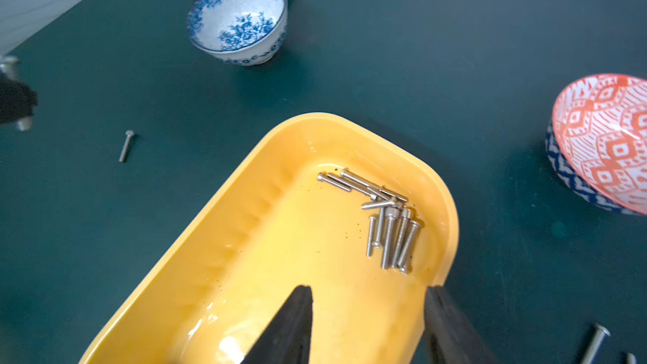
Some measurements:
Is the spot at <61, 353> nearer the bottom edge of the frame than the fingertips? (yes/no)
yes
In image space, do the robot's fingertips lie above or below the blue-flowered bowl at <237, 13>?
below
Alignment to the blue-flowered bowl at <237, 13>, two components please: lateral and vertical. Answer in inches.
left by 6.5 and up by 4.0
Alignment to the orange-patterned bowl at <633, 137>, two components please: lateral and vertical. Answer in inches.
right by 10.0 and up by 0.1
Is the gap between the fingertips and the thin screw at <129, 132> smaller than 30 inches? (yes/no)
yes
